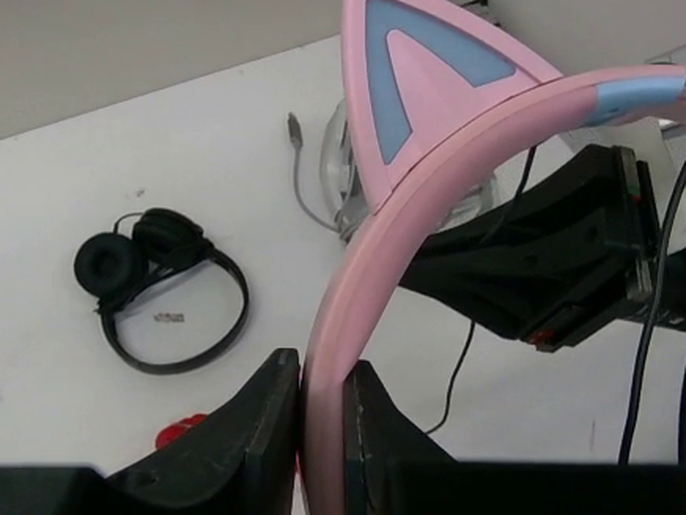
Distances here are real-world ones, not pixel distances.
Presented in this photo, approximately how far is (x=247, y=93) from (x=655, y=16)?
0.51 m

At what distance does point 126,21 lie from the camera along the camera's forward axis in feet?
2.32

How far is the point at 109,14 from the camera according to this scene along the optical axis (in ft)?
2.26

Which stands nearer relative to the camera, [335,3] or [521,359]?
[521,359]

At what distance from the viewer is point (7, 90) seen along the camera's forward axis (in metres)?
0.70

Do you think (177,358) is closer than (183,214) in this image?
Yes

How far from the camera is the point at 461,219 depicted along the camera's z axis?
2.425 ft

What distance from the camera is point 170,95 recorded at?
805mm

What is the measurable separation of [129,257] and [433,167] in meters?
0.54

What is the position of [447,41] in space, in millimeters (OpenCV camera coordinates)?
(23, -47, 138)

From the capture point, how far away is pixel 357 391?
0.379 ft

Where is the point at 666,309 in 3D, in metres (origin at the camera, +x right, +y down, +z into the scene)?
(0.157, 0.025, 0.297)

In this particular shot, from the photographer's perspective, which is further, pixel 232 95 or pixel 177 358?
pixel 232 95

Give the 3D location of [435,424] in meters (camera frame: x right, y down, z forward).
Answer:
(0.092, 0.167, 0.608)

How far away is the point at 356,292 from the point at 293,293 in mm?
548

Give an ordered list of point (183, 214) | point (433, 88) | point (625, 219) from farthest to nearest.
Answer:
point (183, 214), point (625, 219), point (433, 88)

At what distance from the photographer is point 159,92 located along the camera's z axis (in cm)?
80.6

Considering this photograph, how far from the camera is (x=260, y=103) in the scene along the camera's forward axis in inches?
31.94

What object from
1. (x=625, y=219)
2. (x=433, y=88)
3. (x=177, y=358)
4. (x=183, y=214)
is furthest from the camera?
(x=183, y=214)

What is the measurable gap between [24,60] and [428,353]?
53.8 centimetres

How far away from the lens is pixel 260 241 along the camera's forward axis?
0.70 meters

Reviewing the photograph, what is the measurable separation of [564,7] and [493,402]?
57.3cm

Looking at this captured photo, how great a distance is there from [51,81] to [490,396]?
23.68 inches
